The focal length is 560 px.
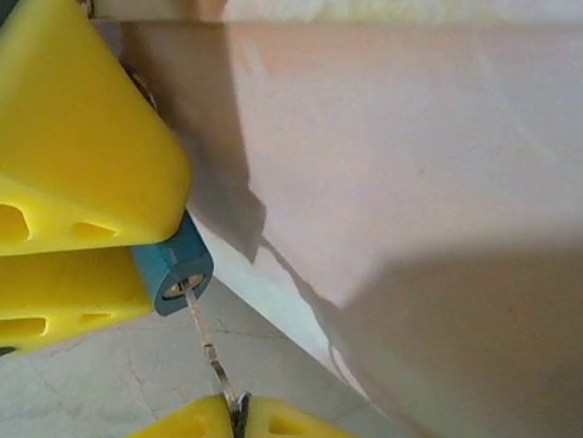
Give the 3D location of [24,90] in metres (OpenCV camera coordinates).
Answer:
(-0.034, -0.016, 0.067)

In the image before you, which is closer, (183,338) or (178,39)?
(178,39)

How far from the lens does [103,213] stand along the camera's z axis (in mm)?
74

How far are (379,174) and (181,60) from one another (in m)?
0.040

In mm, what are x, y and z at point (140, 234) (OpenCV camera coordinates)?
(-23, 2, 82)

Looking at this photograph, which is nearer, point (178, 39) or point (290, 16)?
point (290, 16)

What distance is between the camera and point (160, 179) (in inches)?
3.34

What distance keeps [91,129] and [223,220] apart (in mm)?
39

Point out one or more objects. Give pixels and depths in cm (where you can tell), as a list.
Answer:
- thin metal key [213,354]
- blue padlock [168,276]: 8.9 cm

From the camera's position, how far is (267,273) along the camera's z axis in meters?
0.100

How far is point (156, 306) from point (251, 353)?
10.7 cm

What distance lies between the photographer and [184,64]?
86 millimetres

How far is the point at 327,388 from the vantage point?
180 millimetres

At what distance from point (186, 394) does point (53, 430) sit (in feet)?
0.202

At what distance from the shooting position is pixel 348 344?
3.51 inches

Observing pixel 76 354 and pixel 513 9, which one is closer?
pixel 513 9

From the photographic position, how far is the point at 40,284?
3.84 inches

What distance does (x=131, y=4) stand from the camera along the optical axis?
0.087 metres
